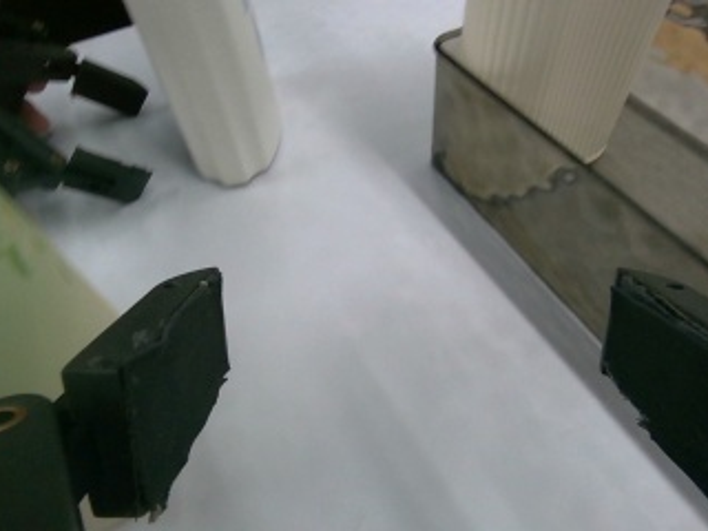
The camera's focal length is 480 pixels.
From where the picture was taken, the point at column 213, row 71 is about 23.0 cm away.
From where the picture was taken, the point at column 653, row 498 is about 17.6 cm away.
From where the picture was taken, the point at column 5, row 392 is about 11.4 cm away.
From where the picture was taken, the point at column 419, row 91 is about 32.4 cm away.
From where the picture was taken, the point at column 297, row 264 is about 25.1 cm away.
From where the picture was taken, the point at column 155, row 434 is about 7.1 cm away.
